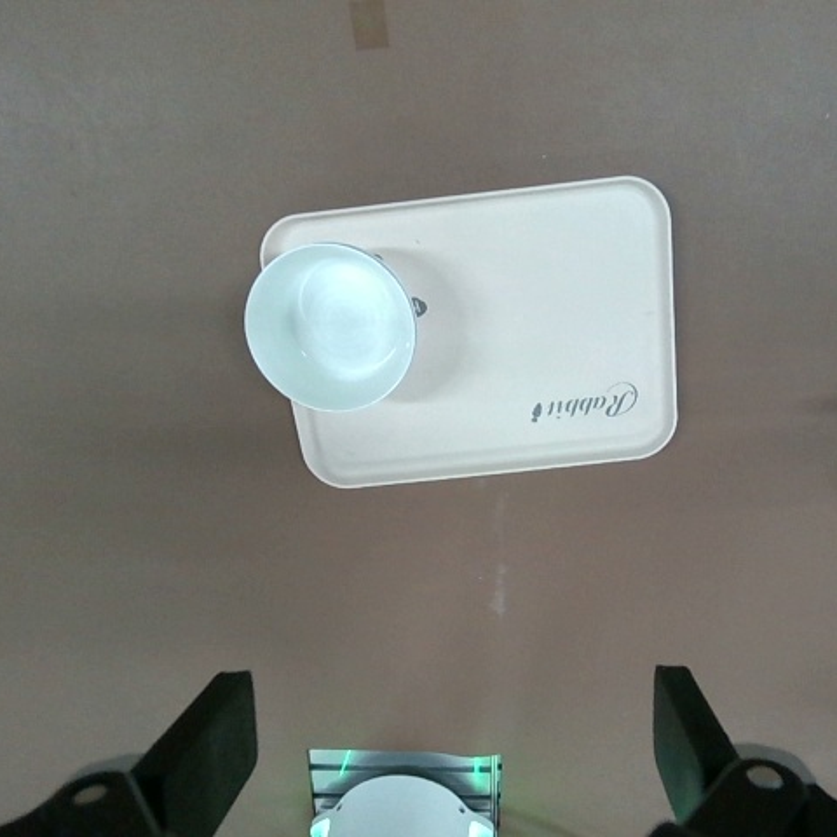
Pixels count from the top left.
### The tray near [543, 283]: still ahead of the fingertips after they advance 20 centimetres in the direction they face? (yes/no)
yes

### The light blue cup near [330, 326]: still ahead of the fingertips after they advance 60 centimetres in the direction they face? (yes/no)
no

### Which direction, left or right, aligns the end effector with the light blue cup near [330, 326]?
left

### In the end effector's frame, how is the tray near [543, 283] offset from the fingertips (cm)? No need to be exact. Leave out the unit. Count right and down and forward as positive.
(4, -14, 37)

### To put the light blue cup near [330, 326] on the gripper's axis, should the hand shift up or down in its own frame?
up

